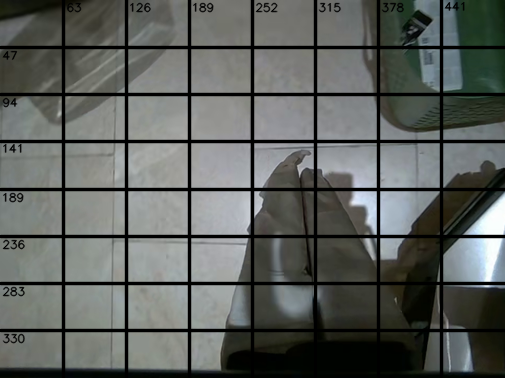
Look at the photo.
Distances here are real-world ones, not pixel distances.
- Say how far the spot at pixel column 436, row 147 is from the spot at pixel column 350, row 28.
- Around 299 mm.
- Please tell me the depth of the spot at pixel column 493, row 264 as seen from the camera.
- Around 397 mm.
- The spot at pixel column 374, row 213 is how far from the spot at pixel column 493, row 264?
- Around 275 mm.
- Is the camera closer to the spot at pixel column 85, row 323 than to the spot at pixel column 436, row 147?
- No.
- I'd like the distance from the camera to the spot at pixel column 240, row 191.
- Around 734 mm.
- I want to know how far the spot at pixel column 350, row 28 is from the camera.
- Around 695 mm.
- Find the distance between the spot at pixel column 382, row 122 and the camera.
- Around 670 mm.
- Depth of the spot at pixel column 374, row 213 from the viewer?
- Around 664 mm.
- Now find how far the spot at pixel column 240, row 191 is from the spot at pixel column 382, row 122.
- Around 322 mm.
